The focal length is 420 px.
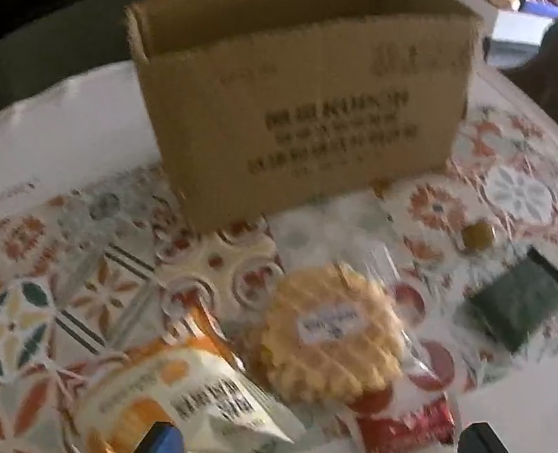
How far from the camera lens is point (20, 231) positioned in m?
0.35

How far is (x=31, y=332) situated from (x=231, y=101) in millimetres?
226

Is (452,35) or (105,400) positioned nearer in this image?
(105,400)

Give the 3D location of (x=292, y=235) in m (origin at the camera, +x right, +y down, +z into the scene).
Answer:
(0.010, 0.007, 0.313)

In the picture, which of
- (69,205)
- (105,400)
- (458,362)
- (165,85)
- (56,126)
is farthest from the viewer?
(56,126)

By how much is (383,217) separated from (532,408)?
180 millimetres

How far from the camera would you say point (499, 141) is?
387mm

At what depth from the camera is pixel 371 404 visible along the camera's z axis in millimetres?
223

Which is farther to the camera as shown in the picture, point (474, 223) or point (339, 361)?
point (474, 223)

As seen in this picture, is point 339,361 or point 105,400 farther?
point 339,361

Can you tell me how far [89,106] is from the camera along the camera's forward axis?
1.619ft

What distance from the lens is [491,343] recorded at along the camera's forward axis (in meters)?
0.24

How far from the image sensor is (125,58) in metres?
0.59

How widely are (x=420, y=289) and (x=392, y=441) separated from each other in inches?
4.51

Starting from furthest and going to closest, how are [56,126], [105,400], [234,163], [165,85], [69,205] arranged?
[56,126]
[69,205]
[234,163]
[165,85]
[105,400]

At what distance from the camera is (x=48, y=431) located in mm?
223

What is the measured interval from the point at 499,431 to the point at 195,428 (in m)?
0.18

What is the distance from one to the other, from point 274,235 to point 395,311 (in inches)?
4.45

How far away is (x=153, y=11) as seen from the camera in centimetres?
30.3

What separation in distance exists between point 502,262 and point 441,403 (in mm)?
136

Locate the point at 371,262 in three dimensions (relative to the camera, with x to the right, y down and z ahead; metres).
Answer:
(0.066, 0.025, 0.292)

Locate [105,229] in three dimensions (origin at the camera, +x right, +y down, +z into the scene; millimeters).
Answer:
(-150, -3, 338)

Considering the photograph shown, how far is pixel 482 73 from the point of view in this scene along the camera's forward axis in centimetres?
49.0
